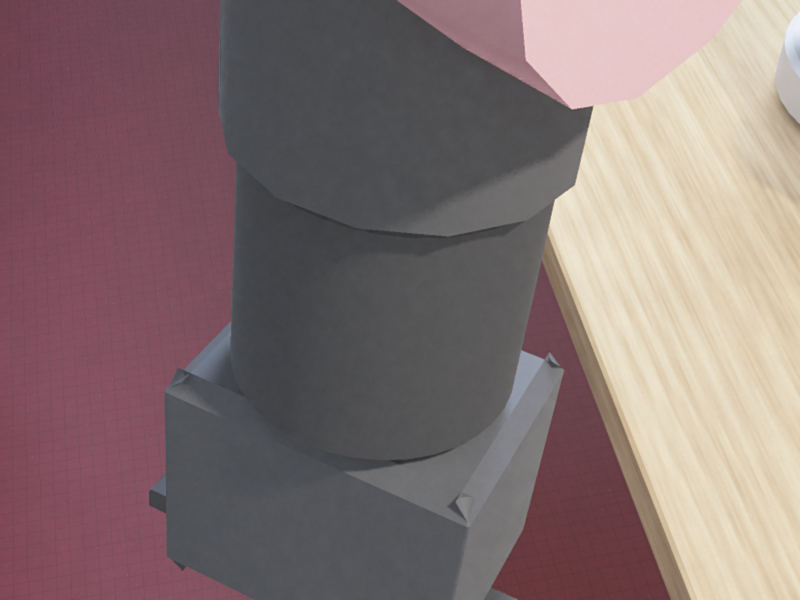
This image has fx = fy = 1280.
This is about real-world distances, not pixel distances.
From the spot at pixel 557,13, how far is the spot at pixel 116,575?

1.55 metres

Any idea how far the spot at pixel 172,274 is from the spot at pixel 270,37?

1.79 metres

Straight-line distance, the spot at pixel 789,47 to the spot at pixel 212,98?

1.55 metres

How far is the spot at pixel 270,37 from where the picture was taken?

0.19 metres

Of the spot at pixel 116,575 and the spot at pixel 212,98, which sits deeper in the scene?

the spot at pixel 212,98

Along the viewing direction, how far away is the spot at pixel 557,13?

0.15 metres

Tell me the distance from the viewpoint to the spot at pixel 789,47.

0.78 metres

